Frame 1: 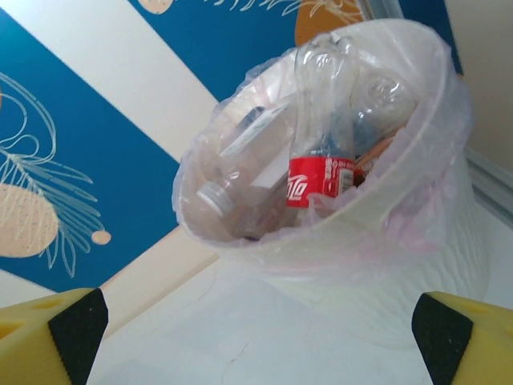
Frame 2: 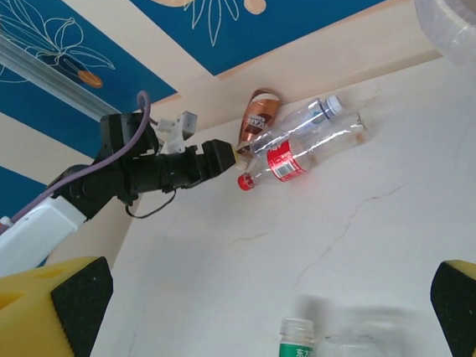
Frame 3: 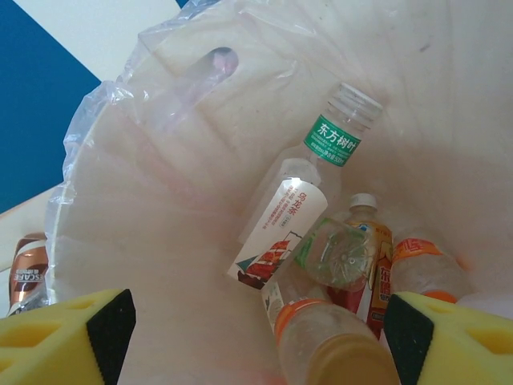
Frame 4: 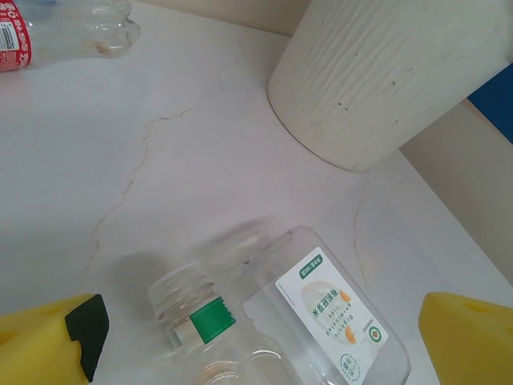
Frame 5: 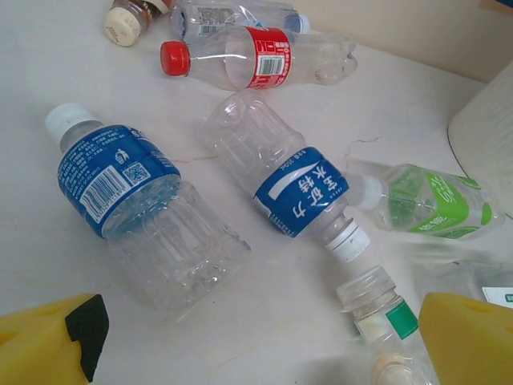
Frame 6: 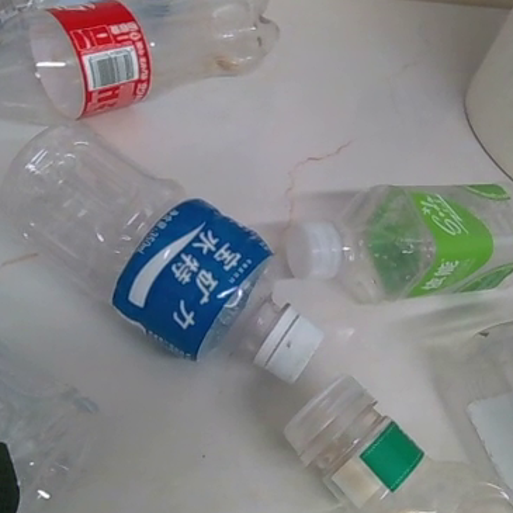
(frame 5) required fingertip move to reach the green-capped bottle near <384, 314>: 3.4 inches to the right, 3.8 inches down and 3.5 inches forward.
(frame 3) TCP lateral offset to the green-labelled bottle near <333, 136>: 2.3 inches to the right.
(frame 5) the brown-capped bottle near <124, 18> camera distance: 11.9 inches.
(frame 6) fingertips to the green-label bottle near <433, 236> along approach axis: 8.0 inches.
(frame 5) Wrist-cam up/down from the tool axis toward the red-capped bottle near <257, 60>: Up.
